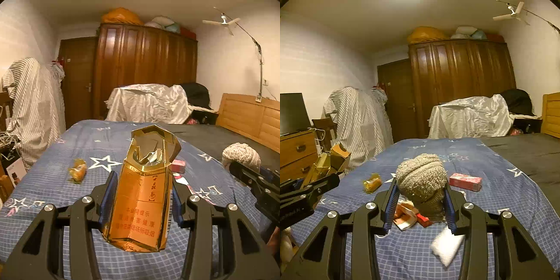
What is the Euclidean distance between the surface at x=384, y=63 and the bed at x=495, y=194? [meters] Return JSON. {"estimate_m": 3.21}
What is the distance between the surface at x=513, y=76 and the surface at x=497, y=56, measured point to point? [meters] Return JSON. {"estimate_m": 0.47}
Seen from the camera, which is farther off, the surface at x=363, y=61 or the bed at x=495, y=194? Return JSON. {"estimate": "surface at x=363, y=61"}
How far into the scene is the surface at x=378, y=54, counting from the camera? [meters] Return JSON. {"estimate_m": 2.63}
distance camera the surface at x=497, y=56
[meters] Return JSON. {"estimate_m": 1.79}
Where along the depth axis is the surface at x=513, y=76, counting from the camera? [meters] Return JSON. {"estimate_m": 1.80}
